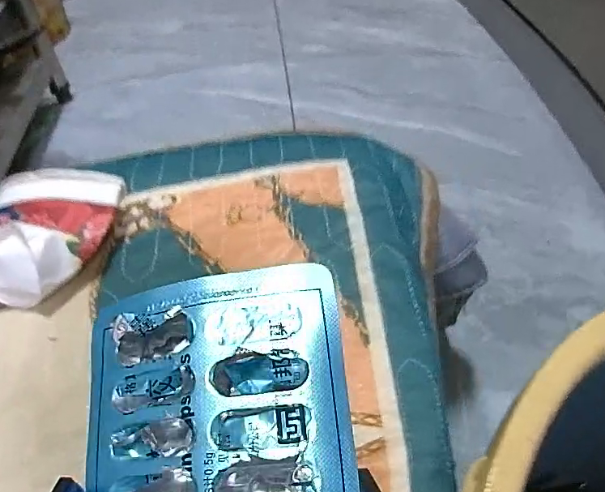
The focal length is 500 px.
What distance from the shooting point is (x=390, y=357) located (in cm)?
21.5

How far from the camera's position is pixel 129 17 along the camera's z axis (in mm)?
1142

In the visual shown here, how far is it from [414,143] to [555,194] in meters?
0.213

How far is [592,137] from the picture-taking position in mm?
650

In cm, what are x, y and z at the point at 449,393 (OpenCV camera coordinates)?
(14.6, 13.5, 45.2)

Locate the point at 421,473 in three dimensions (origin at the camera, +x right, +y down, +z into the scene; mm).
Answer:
(50, 87, 179)

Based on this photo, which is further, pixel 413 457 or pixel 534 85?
pixel 534 85

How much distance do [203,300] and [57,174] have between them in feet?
0.642

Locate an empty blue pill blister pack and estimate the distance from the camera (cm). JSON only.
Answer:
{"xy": [228, 464], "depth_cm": 9.9}

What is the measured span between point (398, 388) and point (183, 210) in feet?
0.522

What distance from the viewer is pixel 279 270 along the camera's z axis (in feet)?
0.421

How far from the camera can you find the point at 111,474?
102 mm

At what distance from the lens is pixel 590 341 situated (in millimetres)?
186

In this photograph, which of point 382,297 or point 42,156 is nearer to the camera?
point 382,297

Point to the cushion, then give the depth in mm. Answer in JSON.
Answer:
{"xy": [22, 344], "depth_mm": 234}

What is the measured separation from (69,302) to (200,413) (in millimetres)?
176

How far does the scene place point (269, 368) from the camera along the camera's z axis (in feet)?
0.369

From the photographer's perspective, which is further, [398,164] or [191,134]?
[191,134]

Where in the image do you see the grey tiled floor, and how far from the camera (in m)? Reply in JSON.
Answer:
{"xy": [296, 52], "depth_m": 0.912}

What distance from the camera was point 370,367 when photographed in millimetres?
212
